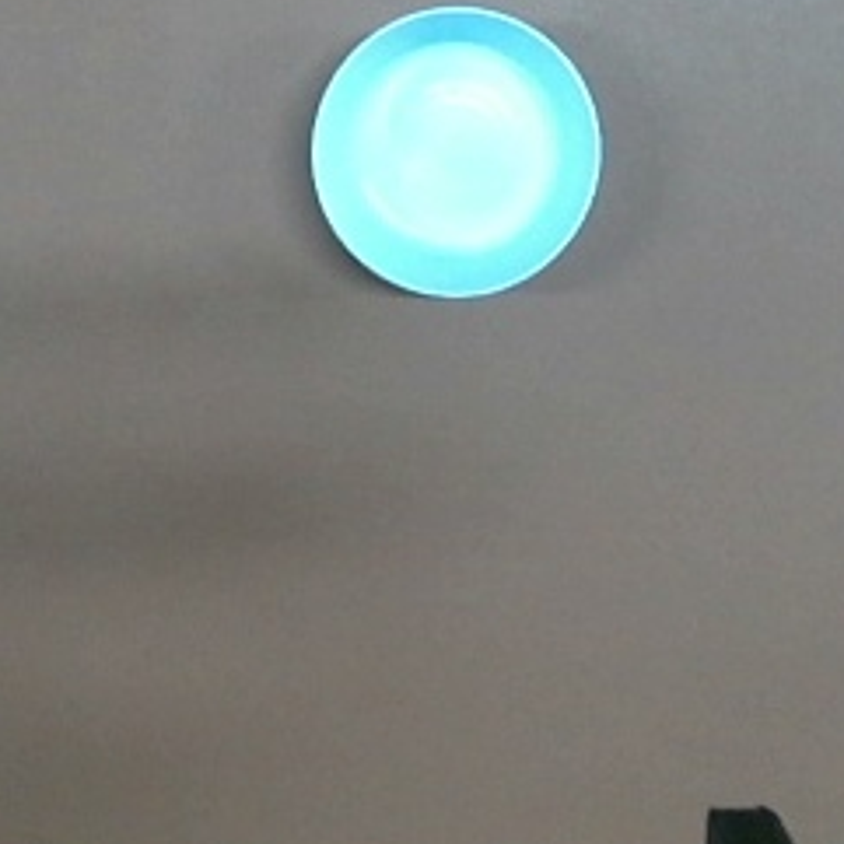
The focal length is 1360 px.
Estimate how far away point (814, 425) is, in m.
0.62
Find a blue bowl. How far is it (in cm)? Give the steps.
Location: (453, 134)
Endpoints: (313, 152), (600, 152)
Size in the image = 600 - 313 = 287 px
Actual size ~ 12.2 cm
Depth = focal length * actual size / size in the image = 1360 * 12.2 / 287 = 57.8 cm
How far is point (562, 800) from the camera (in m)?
0.66
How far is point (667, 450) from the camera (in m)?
0.62
